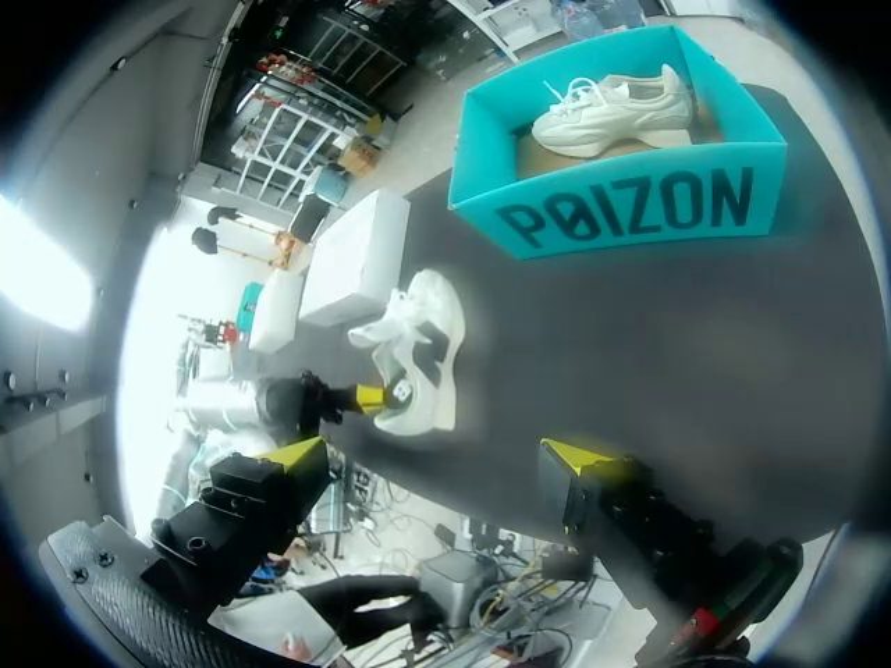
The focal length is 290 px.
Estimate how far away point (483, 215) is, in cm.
33.6
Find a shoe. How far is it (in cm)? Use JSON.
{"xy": [415, 340], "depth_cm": 45.0}
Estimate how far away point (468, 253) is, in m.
0.52
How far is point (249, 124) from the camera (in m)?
2.71
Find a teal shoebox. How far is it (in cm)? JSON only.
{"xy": [552, 208], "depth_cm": 28.9}
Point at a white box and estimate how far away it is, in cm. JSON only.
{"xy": [357, 258], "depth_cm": 62.3}
